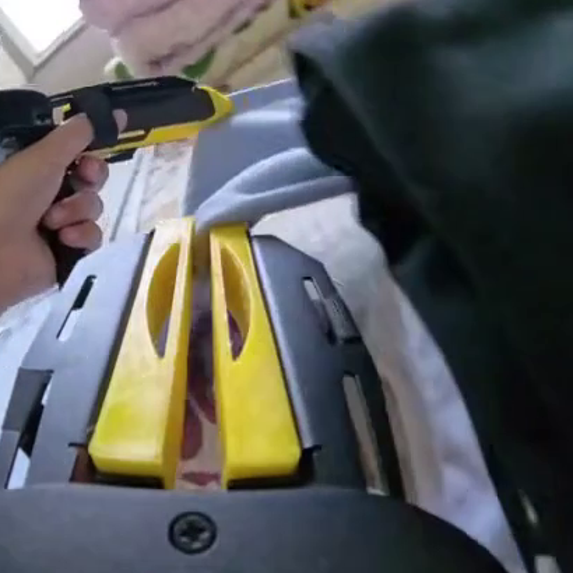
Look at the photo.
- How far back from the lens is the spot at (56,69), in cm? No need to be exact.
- 165 centimeters.
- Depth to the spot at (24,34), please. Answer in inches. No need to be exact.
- 66 inches.
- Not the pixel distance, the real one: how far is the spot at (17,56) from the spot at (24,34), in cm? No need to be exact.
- 30 centimeters.
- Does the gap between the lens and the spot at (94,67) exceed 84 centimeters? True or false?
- True.
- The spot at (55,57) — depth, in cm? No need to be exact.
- 161 centimeters.
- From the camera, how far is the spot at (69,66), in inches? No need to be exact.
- 65 inches.
